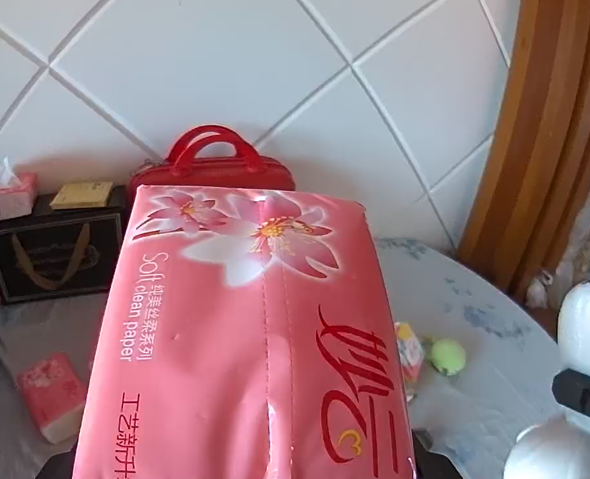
Input: How far away from the viewer does the point at (x=220, y=228) sit?
Output: I'd say 11.5 cm.
Input: How far away from the viewer does the point at (x=219, y=373) sit?
Output: I'd say 8.0 cm.
Input: How far away from the viewer does the point at (x=18, y=246) sit?
Output: I'd say 59.0 cm.
Input: How far away from the viewer does the point at (x=506, y=27) sit?
Output: I'd say 86.8 cm.
